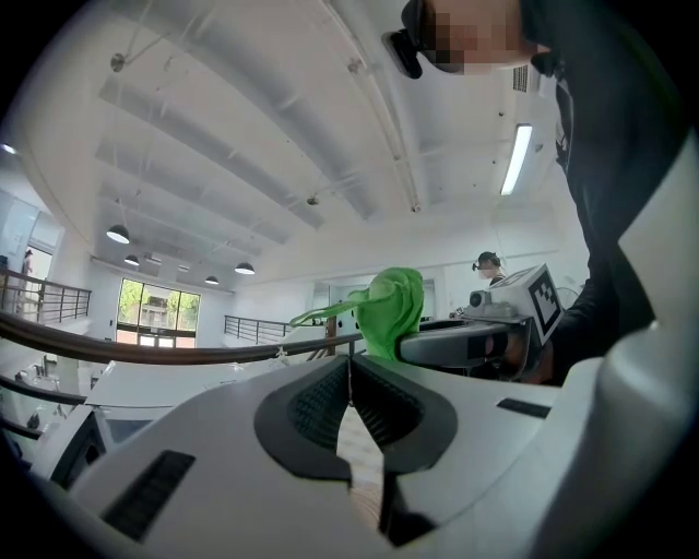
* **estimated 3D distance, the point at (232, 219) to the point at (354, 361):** 16 ft
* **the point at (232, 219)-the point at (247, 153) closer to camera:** the point at (247, 153)
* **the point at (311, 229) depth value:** 15 ft
